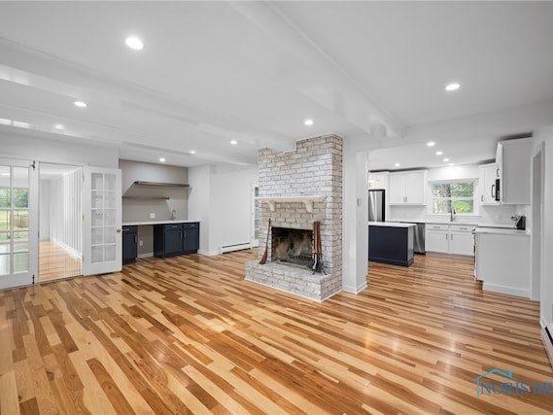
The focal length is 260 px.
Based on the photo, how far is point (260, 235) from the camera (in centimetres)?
507

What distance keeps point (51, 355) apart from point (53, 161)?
360cm

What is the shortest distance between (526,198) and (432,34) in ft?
12.0

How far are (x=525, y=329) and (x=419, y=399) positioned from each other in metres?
2.08

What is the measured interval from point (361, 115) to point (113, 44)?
2.41 m

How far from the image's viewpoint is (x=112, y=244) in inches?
202

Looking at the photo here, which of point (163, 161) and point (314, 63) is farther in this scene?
point (163, 161)

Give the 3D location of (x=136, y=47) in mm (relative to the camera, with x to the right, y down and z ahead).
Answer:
(-1010, -1154, 1804)

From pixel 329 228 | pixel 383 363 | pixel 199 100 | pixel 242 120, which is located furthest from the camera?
pixel 329 228

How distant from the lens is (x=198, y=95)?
2.63 metres

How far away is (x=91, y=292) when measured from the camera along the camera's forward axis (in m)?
3.97

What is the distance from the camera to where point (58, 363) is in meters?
2.20

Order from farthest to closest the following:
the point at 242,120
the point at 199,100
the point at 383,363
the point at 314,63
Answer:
the point at 242,120 > the point at 199,100 > the point at 383,363 > the point at 314,63

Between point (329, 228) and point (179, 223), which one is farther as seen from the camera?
point (179, 223)

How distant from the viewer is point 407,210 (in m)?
8.04

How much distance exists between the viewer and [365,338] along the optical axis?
107 inches

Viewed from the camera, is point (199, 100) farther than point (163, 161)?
No

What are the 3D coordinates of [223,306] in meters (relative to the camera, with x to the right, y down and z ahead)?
(-0.74, 1.37, 3.51)

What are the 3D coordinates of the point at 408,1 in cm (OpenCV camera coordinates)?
(74, -116, 146)

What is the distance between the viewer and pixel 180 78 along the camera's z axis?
2263 mm

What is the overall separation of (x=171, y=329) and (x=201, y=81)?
263cm

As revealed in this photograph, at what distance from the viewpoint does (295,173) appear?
14.6 feet

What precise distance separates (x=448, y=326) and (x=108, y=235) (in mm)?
5842
